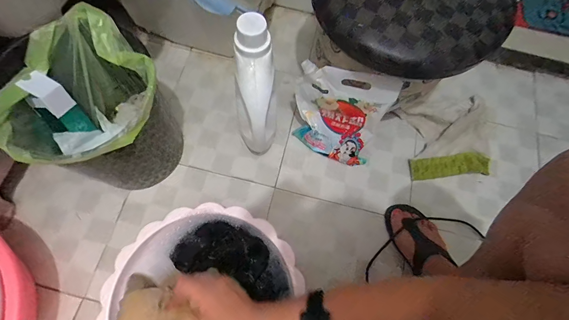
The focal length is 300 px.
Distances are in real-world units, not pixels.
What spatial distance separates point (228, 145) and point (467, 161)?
0.55 metres

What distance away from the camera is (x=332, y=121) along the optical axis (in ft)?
2.14

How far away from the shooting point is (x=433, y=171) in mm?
685

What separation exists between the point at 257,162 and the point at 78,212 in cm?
38.9

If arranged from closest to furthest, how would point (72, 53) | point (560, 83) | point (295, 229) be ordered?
point (72, 53) < point (295, 229) < point (560, 83)

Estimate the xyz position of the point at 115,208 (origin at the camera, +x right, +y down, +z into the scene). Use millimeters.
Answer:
(-357, 102, 638)

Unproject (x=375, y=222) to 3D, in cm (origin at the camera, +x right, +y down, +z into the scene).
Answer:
(19.6, 13.5, 65.2)

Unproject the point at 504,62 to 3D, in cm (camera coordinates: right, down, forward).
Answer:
(56.6, -25.2, 77.6)

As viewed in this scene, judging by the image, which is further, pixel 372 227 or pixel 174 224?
pixel 372 227

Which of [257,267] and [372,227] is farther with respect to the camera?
[372,227]

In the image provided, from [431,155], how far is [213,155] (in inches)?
19.70

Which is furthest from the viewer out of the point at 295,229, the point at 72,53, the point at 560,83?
the point at 560,83

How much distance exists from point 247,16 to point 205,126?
29.9 cm

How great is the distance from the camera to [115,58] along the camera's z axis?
472mm

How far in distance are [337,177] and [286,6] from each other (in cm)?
50.2

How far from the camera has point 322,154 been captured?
689 mm

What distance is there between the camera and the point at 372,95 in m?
0.56

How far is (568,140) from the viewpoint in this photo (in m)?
0.72

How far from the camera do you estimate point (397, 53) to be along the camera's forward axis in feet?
1.52

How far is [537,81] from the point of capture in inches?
31.21

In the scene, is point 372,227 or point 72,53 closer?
point 72,53

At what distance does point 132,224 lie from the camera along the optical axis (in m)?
0.62

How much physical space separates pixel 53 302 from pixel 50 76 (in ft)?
1.39
